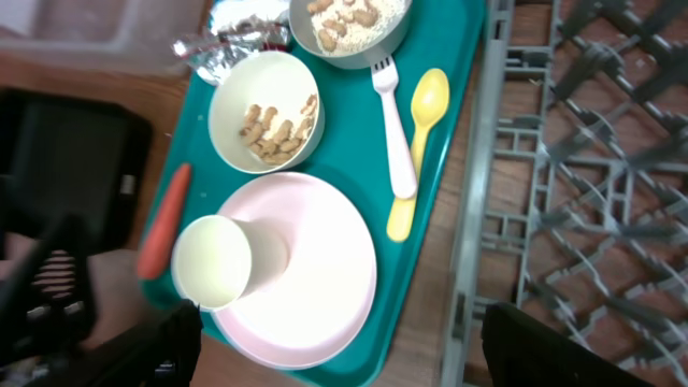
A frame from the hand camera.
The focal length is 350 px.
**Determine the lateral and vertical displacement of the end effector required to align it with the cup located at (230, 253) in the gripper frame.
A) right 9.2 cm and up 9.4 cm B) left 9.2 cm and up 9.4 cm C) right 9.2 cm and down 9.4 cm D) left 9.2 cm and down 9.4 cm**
D) left 9.2 cm and down 9.4 cm

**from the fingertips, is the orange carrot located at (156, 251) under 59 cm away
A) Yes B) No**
A) Yes

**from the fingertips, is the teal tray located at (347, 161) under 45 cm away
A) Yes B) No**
A) Yes

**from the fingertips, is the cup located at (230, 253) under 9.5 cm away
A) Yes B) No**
B) No

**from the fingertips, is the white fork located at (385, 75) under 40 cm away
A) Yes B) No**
A) Yes

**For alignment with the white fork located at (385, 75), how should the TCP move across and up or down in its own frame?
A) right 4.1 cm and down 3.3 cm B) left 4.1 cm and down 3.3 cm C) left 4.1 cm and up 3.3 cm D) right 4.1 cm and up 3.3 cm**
D) right 4.1 cm and up 3.3 cm

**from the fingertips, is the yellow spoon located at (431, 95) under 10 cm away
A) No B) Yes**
A) No

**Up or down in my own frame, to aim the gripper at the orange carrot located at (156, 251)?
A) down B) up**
A) down

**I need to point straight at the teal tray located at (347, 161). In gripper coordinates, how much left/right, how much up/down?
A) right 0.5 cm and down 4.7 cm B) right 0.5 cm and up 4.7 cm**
A) right 0.5 cm and down 4.7 cm

